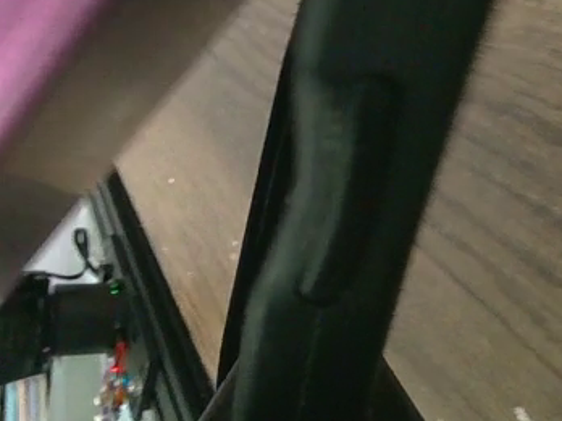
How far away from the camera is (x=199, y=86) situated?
1.519 ft

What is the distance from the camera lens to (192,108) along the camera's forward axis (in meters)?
0.476

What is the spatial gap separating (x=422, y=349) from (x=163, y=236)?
32.4cm

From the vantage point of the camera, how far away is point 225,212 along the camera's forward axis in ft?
1.341

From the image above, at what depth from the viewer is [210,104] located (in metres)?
0.440

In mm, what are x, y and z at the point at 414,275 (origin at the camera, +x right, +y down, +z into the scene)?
(50, 24, 239)

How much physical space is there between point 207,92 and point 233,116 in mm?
56

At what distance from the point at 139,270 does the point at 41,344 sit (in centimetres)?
10.0

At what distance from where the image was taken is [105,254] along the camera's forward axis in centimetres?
67.4

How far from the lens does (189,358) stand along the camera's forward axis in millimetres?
462

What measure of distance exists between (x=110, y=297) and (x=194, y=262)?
0.154m

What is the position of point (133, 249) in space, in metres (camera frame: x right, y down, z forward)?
(-0.139, 0.035, 0.606)

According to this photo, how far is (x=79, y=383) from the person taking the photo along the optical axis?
2.556 feet

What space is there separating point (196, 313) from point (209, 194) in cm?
8.3

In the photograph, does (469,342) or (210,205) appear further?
(210,205)

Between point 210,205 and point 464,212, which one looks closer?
point 464,212

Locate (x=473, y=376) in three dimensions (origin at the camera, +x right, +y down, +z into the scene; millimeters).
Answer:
(64, 54, 211)

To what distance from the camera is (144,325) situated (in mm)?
533

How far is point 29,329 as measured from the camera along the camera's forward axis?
52.8 centimetres

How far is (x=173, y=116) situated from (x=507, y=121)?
35.9 cm
